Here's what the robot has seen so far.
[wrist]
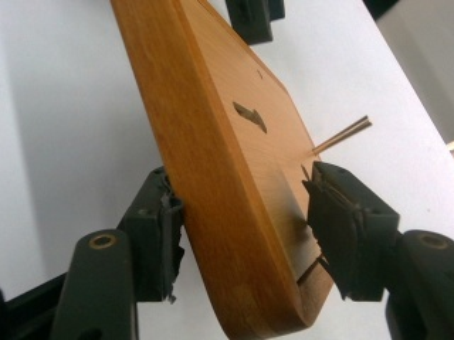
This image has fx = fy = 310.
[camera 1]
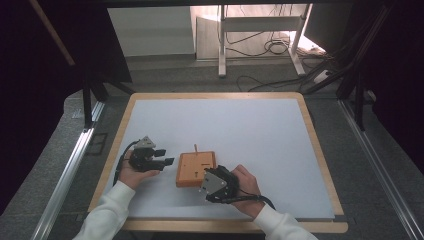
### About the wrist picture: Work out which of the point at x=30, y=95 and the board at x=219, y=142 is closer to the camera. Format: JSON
{"result": "board at x=219, y=142"}

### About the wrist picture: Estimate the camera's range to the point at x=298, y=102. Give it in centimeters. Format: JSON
{"result_cm": 27.4}

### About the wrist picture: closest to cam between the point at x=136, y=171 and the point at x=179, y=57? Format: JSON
{"result": "point at x=179, y=57"}

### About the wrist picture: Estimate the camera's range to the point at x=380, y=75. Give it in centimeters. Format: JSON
{"result_cm": 38.8}

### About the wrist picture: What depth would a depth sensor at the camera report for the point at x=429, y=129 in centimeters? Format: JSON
{"result_cm": 39.9}

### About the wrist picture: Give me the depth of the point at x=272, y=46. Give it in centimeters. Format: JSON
{"result_cm": 28.8}

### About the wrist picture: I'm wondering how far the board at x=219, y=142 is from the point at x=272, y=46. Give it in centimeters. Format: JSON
{"result_cm": 24.4}

